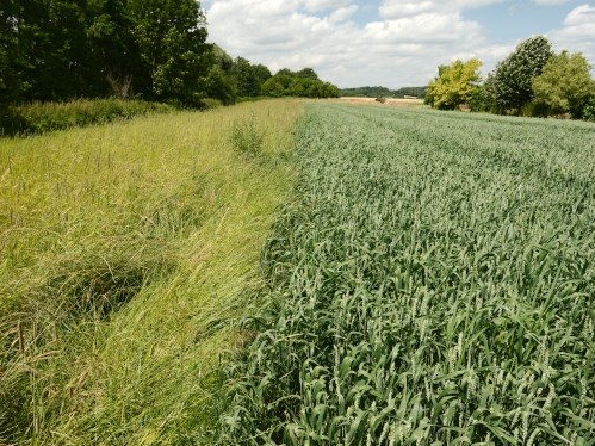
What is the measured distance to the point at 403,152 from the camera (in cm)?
1022

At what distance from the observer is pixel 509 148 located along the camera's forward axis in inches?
480

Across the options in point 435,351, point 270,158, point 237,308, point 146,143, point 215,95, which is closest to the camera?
point 435,351

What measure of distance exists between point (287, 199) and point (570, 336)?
4.24 metres

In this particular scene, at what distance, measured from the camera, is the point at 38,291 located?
2.68m

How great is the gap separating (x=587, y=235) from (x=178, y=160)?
6098 millimetres

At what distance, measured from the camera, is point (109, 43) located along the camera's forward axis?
111 ft

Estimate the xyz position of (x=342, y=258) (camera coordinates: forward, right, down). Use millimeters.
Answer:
(3756, 414, 352)

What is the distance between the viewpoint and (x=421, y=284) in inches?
123

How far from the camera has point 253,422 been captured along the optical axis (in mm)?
2064

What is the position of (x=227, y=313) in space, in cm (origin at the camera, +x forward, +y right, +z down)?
(307, -59, 75)

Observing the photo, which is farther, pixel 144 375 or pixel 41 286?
pixel 41 286

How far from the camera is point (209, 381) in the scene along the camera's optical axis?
7.56ft

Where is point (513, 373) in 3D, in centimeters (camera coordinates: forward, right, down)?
(225, 120, 86)

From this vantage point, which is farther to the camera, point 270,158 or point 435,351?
point 270,158

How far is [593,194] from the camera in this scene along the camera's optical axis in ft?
22.6

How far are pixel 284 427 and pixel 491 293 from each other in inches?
71.5

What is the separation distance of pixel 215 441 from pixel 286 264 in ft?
6.43

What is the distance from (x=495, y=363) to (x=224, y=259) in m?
2.45

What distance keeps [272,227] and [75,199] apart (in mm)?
2360

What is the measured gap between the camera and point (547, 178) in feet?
26.7

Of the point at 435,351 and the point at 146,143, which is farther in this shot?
the point at 146,143

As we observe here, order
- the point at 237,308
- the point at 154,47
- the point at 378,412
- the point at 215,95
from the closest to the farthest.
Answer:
the point at 378,412
the point at 237,308
the point at 154,47
the point at 215,95
